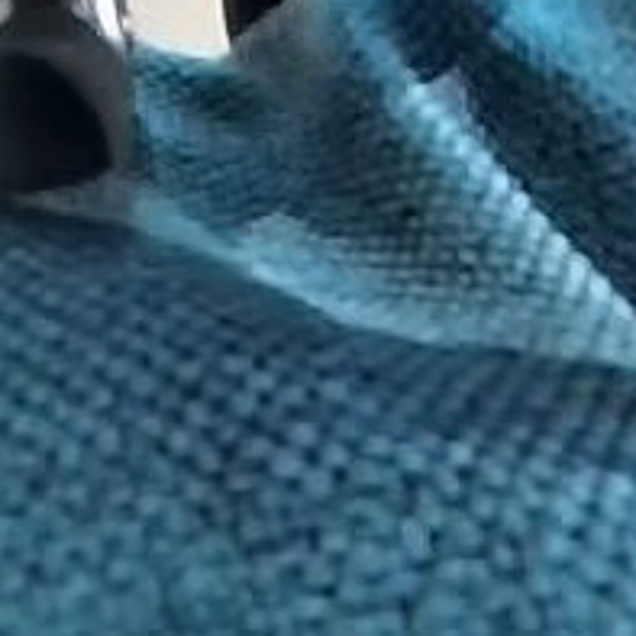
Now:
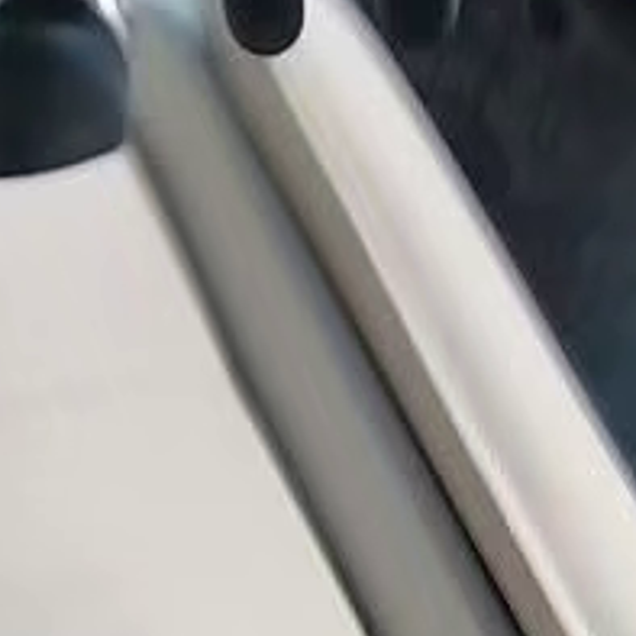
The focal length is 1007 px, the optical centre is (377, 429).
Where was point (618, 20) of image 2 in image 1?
on the gripper
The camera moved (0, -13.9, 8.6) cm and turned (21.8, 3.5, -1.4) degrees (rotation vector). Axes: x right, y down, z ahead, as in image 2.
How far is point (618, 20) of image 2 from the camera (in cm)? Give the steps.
In image 1: it moves with the camera, so can't triangulate
Depth by eye ≈ 5.8 cm
